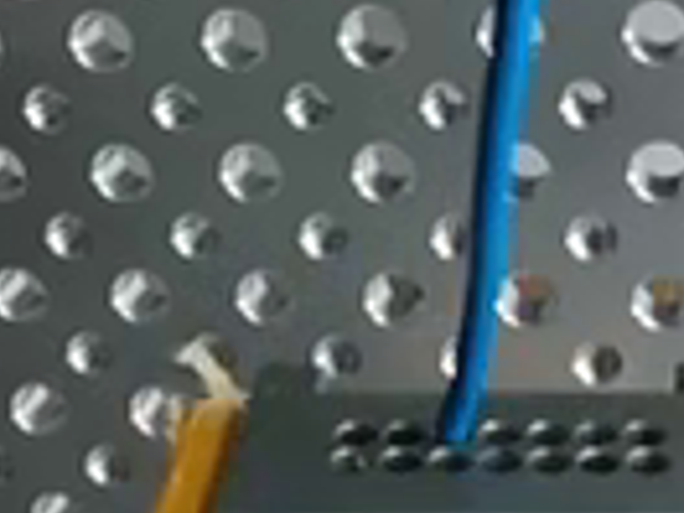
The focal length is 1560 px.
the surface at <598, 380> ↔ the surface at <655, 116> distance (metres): 0.04
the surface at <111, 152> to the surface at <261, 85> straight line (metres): 0.03
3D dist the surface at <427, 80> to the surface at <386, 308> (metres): 0.04
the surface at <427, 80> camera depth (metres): 0.22
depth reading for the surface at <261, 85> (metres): 0.22
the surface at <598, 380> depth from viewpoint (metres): 0.23
